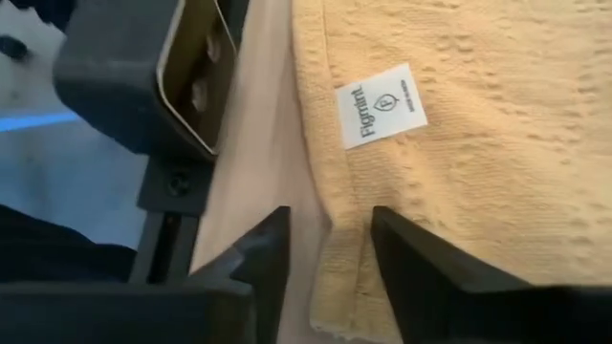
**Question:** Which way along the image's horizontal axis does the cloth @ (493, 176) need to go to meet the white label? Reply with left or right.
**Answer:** left

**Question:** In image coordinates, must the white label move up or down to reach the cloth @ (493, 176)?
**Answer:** down

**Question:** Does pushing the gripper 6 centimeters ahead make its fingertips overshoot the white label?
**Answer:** Yes.

